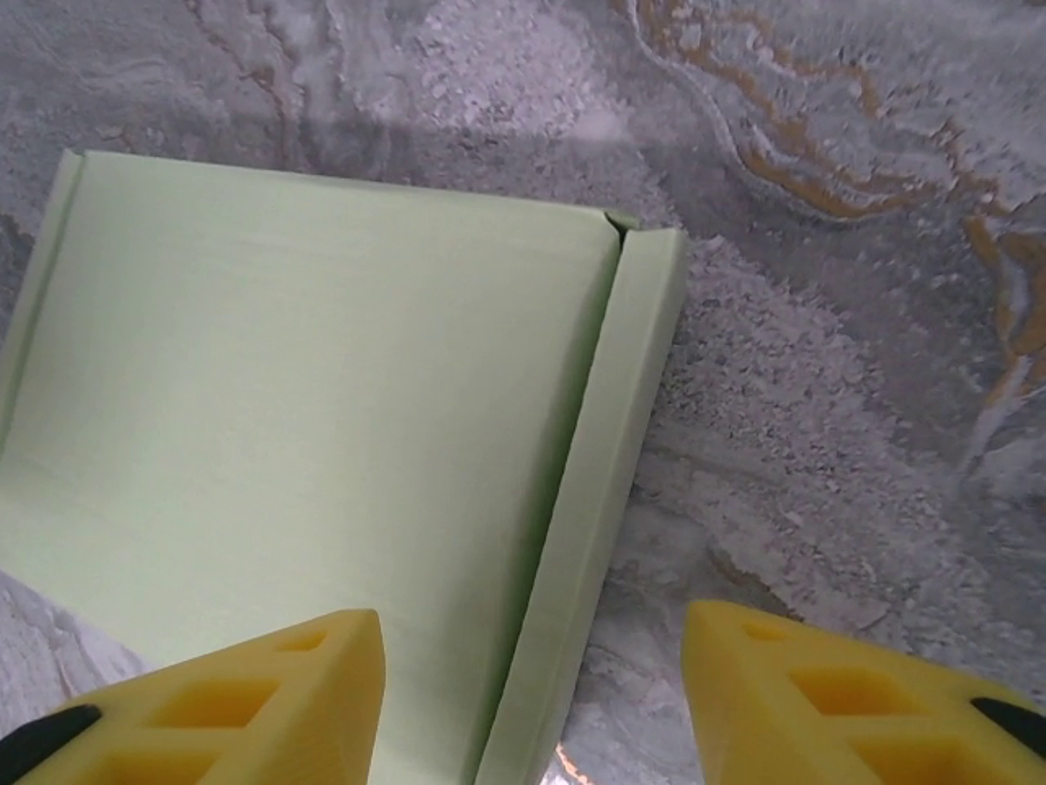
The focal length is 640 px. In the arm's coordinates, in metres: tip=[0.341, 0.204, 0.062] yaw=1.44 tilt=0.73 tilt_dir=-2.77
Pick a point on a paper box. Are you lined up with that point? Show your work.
Paper box: at (309, 393)
Going straight down, the gripper lands at: (541, 630)
Gap right in the picture: about -0.045 m
Gap up in the picture: about 0.040 m
Picture right, in the arm's axes = (cos(yaw), sin(yaw)) = (cos(1.44), sin(1.44)) = (0.130, 0.991)
Picture up, in the arm's axes = (-sin(yaw), cos(yaw)) = (-0.991, 0.130)
Move = gap right * picture right + gap up * picture up = -0.045 * (0.130, 0.991) + 0.040 * (-0.991, 0.130) = (-0.045, -0.039) m
Goal = tip + move = (0.341, 0.204) + (-0.045, -0.039) = (0.296, 0.165) m
Distance to move = sqrt((-0.045)^2 + (-0.039)^2) = 0.060 m
Lined up (within 0.02 m)? 0.060 >= 0.02, so no
